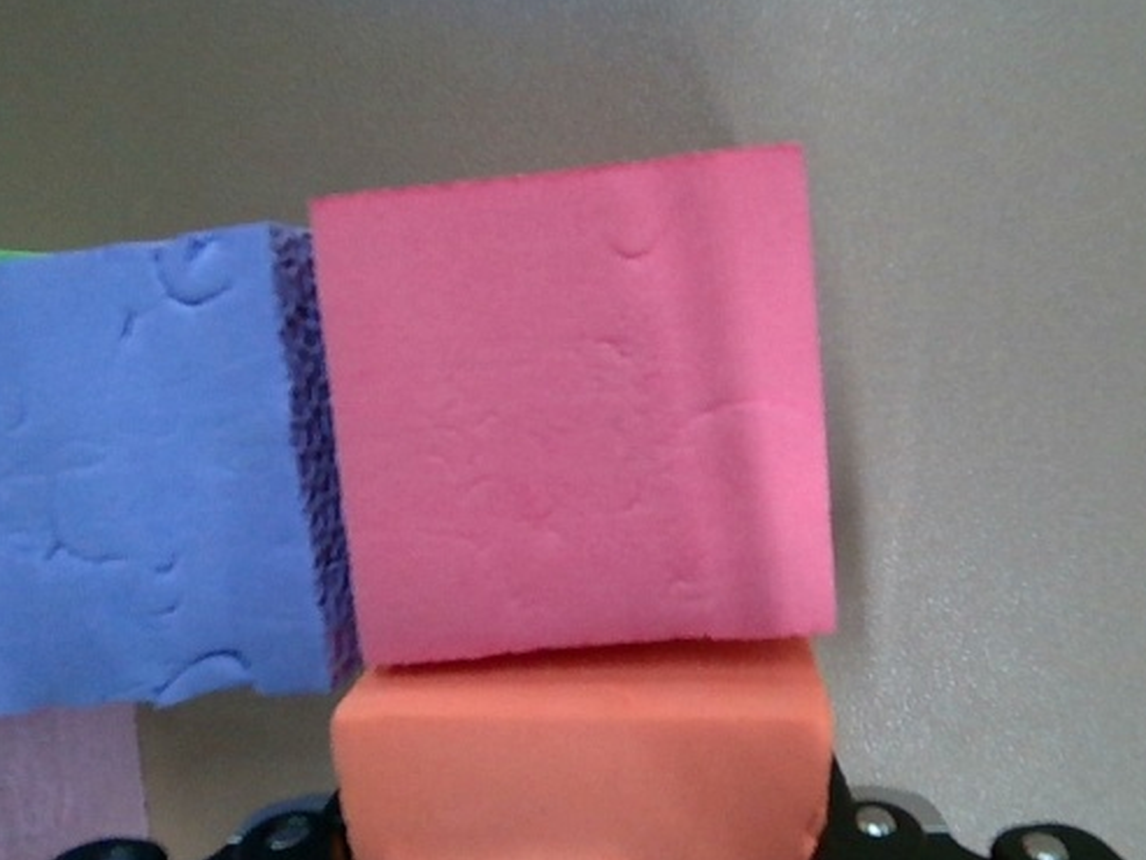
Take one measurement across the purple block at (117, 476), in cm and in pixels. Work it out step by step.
Physical size ≈ 6.0 cm
Edge pixels: (97, 250), (137, 699)
Size in the image = √((137 - 97)² + (699 - 250)²) = 451 px
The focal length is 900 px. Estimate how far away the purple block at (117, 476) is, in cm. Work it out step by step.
Distance from the camera = focal length · physical size / size in the image = 900 · 6.0 / 451 = 12.0 cm
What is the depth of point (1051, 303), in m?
0.164
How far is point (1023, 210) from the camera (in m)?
0.163
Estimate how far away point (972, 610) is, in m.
0.169
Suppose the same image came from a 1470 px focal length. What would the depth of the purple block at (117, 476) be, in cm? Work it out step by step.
Distance from the camera = focal length · physical size / size in the image = 1470 · 6.0 / 451 = 19.6 cm
